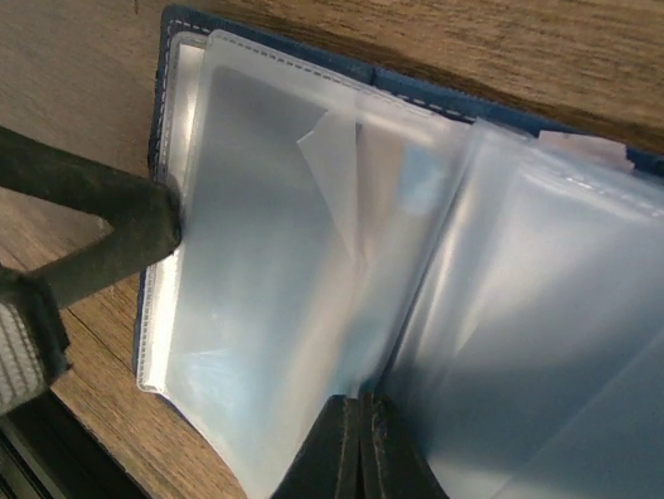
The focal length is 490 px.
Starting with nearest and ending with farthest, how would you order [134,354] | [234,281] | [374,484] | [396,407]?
[374,484], [396,407], [234,281], [134,354]

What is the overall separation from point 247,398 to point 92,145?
8.7 centimetres

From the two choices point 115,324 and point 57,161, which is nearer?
point 57,161

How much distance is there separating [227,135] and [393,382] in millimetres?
60

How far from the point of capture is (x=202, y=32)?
0.351 ft

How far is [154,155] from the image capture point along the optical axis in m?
0.124

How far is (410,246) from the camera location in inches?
3.25

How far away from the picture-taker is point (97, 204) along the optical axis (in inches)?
4.21

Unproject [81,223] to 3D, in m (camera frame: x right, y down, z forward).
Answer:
(-0.079, -0.008, 0.158)

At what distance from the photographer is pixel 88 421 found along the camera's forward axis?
181mm

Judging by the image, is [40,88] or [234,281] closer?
[234,281]

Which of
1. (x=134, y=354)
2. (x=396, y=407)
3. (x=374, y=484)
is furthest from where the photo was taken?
(x=134, y=354)

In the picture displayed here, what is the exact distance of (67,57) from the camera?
14.5cm

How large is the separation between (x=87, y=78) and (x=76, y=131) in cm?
1.7

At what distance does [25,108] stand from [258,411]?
0.426ft

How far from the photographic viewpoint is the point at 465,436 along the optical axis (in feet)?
0.277

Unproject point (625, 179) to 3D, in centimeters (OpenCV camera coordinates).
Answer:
(3.9, -0.9, 6.3)

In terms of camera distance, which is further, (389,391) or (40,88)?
(40,88)

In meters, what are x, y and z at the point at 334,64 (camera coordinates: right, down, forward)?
(0.001, -0.033, 0.089)

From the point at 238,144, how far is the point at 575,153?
2.54 inches

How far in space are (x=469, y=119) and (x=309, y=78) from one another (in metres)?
0.031

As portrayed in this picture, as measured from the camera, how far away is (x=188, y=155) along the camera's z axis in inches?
4.48

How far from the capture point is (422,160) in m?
0.078
